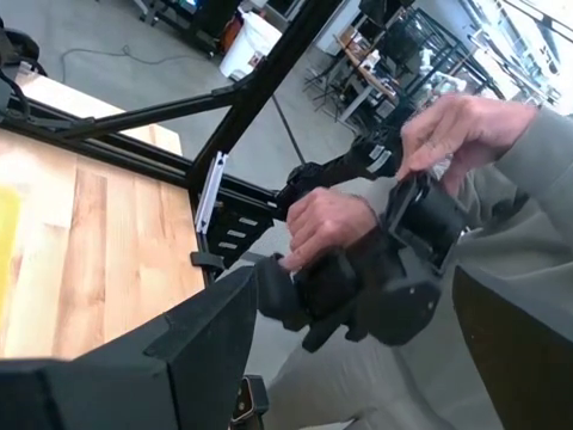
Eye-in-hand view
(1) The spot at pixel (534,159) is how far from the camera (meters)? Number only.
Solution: 0.295
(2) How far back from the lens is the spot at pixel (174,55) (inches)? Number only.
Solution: 139.5
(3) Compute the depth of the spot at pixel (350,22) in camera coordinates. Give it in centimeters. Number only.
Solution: 475.6
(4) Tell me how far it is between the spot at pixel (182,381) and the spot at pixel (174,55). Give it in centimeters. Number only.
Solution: 389.0
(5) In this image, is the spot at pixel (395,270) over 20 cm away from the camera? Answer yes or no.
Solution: yes
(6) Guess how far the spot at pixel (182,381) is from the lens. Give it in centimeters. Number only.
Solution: 6.3
